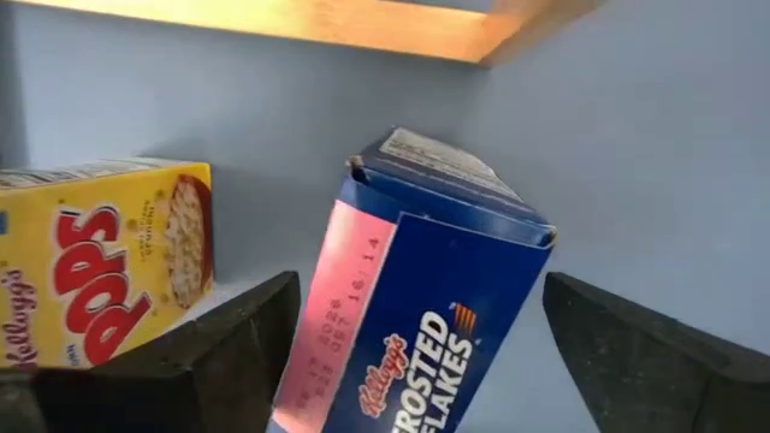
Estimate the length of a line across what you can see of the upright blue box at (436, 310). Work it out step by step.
True span ≈ 3.8 cm
Edge pixels: (314, 273), (507, 333)
Span in pixels = √((507 − 314)² + (333 − 273)²) = 202 px
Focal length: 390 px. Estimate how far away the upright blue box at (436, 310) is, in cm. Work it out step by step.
Depth = focal length × true span ÷ span in pixels = 390 × 3.8 ÷ 202 = 7.3 cm
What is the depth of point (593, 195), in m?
0.181
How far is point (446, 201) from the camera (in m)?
0.069
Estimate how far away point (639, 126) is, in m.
0.172
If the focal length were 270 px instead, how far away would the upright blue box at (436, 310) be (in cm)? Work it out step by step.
Depth = focal length × true span ÷ span in pixels = 270 × 3.8 ÷ 202 = 5.1 cm
